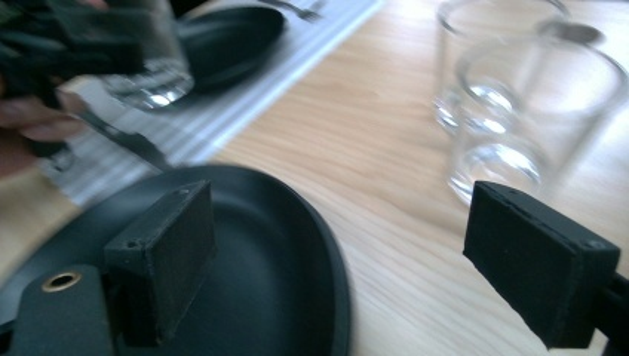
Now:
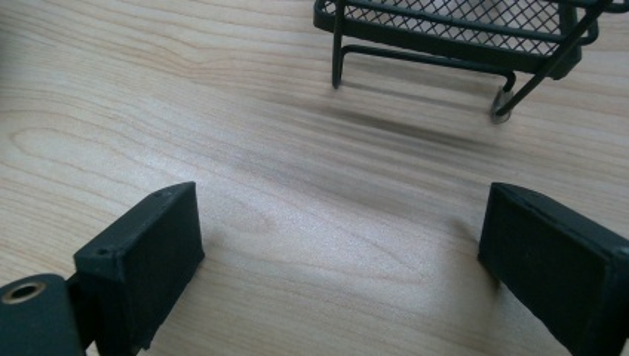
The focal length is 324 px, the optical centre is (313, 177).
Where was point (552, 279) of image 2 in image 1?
on the gripper
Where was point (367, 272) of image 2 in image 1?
out of view
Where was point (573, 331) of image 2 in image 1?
on the gripper
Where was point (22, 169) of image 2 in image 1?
out of view
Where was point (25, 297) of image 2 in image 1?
on the gripper
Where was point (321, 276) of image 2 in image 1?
out of view
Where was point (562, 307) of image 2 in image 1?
on the gripper
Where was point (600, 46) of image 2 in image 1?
out of view
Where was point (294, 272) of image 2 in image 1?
out of view
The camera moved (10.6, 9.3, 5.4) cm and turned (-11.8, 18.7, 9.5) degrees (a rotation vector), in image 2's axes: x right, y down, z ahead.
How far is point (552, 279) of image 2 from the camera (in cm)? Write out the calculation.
Match in image 1: it moves with the camera, so can't triangulate
Depth ≈ 6.6 cm
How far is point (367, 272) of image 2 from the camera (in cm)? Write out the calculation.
Match in image 1: out of view, so can't triangulate
Depth ≈ 9.7 cm
